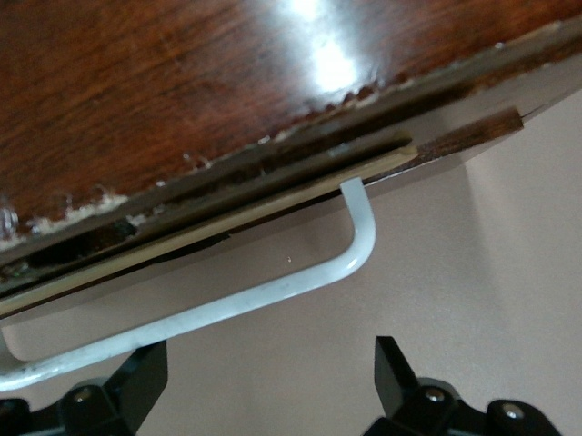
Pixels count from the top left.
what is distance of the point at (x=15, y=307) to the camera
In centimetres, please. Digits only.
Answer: 13.6
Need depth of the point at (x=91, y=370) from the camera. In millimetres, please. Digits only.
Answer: 301
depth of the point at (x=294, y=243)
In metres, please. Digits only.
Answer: 0.279
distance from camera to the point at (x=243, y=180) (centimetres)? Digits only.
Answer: 7.9
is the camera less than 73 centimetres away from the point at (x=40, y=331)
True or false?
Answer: True
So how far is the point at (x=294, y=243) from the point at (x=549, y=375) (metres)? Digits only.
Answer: 0.208
